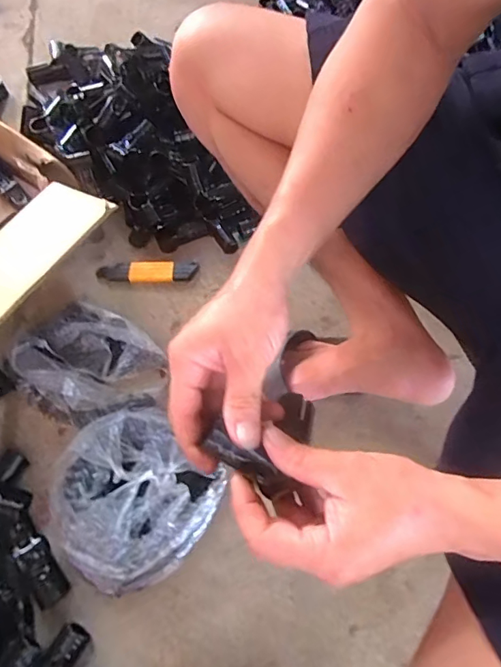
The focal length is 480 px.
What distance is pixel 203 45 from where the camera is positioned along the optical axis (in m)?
0.443

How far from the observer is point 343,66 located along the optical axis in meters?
0.335

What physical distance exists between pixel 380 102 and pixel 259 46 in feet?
0.532

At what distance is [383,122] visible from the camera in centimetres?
34.7

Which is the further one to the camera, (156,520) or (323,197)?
(156,520)

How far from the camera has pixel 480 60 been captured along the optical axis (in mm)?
411

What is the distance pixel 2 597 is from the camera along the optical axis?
23.09 inches

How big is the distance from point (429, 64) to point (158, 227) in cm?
48.7

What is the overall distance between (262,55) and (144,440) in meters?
0.458

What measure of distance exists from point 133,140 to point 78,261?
0.209 m

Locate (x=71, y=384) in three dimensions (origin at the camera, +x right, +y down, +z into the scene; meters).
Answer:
(-0.230, 0.061, 0.639)

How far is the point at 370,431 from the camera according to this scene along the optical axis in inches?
25.40

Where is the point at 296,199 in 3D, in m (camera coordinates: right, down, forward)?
(0.036, -0.104, 0.356)

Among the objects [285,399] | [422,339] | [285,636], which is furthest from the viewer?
[285,636]

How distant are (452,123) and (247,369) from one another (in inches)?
11.96

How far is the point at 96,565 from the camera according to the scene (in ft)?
1.901

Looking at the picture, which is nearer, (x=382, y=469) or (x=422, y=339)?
(x=382, y=469)

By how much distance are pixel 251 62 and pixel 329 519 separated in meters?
0.395

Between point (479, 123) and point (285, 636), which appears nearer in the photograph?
point (479, 123)

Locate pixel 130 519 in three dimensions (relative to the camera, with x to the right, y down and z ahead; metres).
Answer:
(-0.140, 0.216, 0.595)

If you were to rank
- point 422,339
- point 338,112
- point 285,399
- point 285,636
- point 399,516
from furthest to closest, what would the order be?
point 285,636 → point 422,339 → point 285,399 → point 338,112 → point 399,516

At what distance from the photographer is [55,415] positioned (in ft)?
2.246

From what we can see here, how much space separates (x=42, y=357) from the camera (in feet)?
2.238
